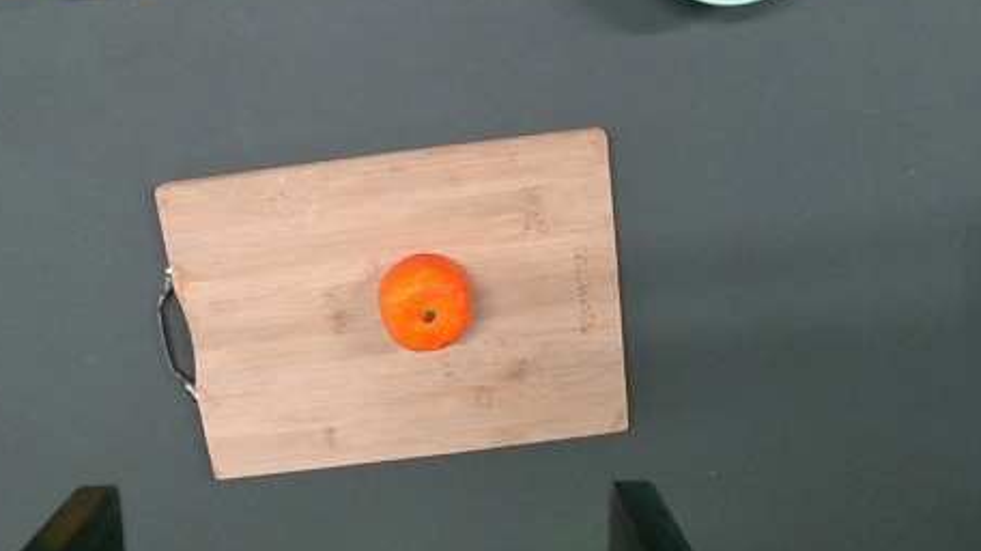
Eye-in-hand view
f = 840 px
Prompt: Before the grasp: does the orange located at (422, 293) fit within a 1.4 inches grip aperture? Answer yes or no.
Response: no

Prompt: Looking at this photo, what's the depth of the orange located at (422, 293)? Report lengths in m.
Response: 0.568 metres

